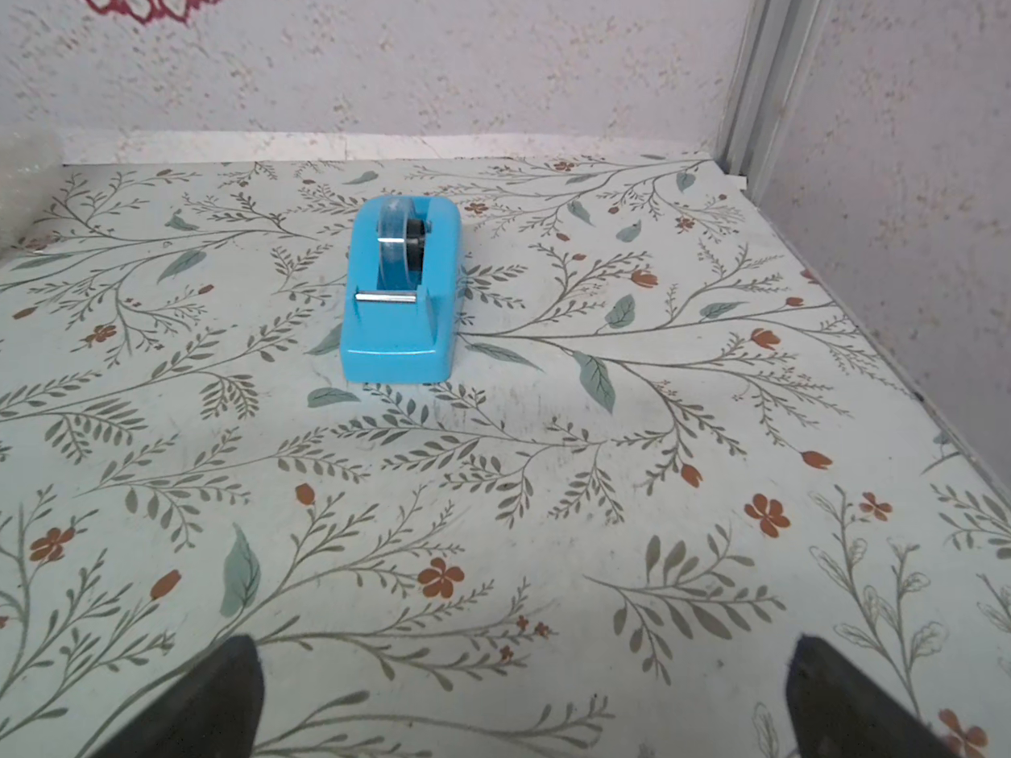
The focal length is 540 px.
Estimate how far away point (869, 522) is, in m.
0.212
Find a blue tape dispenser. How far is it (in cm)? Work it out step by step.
Pixel: (395, 234)
Endpoints: (395, 382), (406, 197)
Size in the image = √((406 − 395)² + (382 − 197)²) = 185 px
True size ≈ 8.7 cm
Distance from the camera = focal length × true size ÷ size in the image = 540 × 8.7 ÷ 185 = 25.4 cm
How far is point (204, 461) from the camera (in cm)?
21.9
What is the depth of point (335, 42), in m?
0.404
